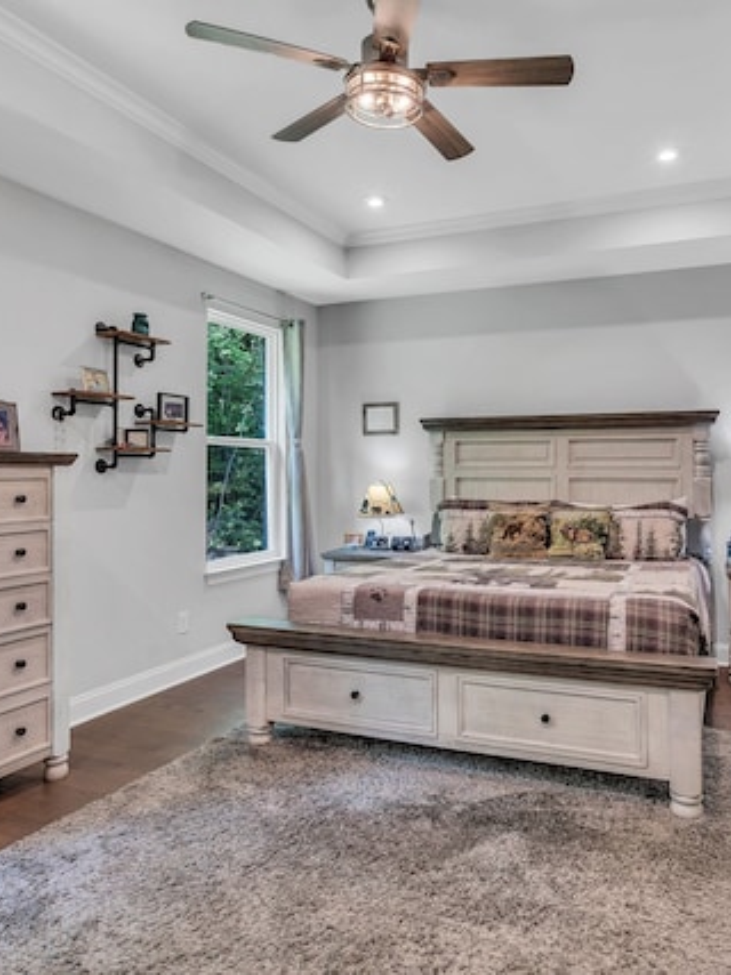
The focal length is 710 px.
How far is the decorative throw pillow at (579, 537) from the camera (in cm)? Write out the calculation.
Endpoints: (549, 534), (610, 534)
Real span: about 35.5 cm
Span in the image = 610 - 549 = 61 px
Distance = focal length * real span / span in the image = 710 * 35.5 / 61 = 413.2 cm
